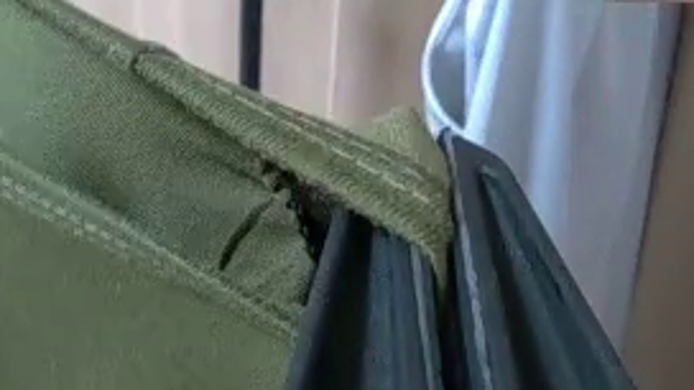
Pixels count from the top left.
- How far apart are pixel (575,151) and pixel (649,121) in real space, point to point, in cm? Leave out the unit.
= 7.7
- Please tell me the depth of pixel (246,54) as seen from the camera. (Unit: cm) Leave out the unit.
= 95.6
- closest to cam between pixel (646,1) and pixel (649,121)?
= pixel (646,1)
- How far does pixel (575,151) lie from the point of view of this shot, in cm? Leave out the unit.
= 44.2
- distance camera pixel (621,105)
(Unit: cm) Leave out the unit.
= 45.6
